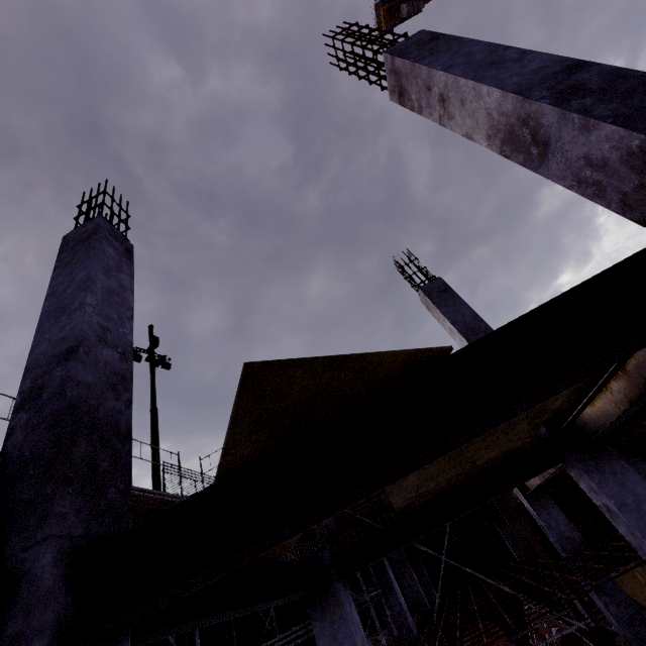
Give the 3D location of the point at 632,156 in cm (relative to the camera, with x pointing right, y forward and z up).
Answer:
(212, 222, 114)

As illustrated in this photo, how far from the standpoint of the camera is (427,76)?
374cm

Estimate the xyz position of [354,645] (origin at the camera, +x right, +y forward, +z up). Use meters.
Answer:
(0.48, 4.91, -4.90)

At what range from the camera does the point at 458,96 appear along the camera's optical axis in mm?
3443

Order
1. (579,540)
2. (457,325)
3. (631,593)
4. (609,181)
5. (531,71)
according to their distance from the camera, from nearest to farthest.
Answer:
(609,181) → (531,71) → (457,325) → (579,540) → (631,593)

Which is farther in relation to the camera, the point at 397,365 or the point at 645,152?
the point at 645,152

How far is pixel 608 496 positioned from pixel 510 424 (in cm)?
288

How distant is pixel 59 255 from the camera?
13.5ft

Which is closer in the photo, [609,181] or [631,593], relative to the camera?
[609,181]

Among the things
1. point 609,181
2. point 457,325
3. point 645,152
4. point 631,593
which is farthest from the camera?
point 631,593

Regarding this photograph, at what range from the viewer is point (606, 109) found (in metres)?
2.33

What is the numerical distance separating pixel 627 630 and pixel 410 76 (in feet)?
39.4

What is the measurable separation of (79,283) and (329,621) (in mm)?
6111

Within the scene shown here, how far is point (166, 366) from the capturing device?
18.7 meters

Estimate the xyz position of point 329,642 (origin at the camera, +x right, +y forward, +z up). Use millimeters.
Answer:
(102, 5020, -4965)

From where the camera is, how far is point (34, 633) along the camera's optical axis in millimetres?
1609

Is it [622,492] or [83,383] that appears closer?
[83,383]

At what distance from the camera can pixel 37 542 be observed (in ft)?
6.20

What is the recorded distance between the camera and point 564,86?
2.63 meters

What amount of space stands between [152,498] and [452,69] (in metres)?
11.1

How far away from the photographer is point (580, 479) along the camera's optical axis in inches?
212

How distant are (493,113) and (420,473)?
3.89 meters

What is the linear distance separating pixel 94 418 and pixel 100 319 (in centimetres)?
115
